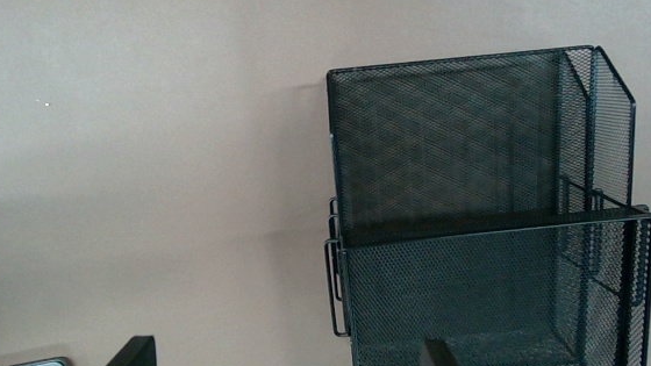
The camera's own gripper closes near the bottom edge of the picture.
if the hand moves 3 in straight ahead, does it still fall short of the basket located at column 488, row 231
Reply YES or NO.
YES
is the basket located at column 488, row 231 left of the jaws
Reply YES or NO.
NO
